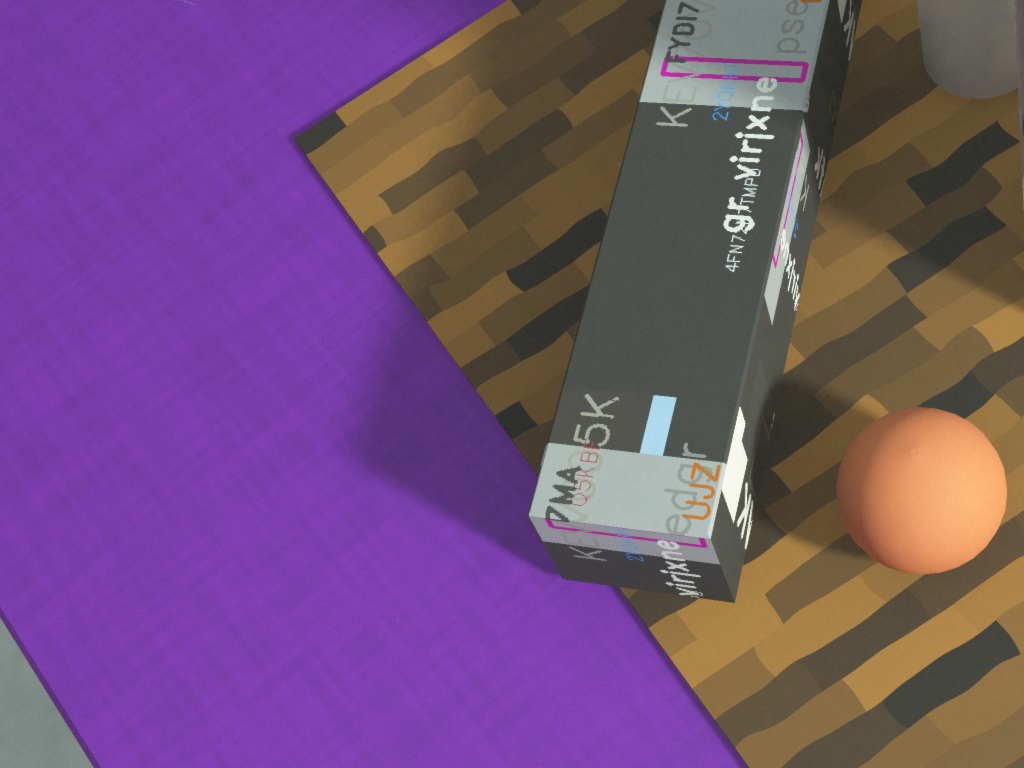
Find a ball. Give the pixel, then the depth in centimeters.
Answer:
(921, 491), 44.5 centimeters

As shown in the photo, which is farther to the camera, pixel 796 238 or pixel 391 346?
pixel 391 346

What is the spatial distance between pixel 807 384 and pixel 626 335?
5.6 centimetres

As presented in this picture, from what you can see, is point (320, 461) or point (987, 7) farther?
point (320, 461)

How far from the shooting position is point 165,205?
598mm

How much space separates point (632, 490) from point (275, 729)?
116 mm

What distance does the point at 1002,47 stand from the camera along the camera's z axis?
520mm

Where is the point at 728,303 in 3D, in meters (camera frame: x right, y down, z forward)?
(0.053, -0.020, 0.481)

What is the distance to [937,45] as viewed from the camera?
1.731 feet

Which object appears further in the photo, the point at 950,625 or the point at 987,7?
the point at 987,7

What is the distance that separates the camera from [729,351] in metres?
0.47

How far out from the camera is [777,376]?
505 millimetres

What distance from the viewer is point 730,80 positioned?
0.52m

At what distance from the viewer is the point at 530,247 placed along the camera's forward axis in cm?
55.3

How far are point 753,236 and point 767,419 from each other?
0.155 ft

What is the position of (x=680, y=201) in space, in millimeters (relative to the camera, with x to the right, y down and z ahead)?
(43, -47, 500)

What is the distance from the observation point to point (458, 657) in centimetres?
49.8

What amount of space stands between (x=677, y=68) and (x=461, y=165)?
8.2 centimetres
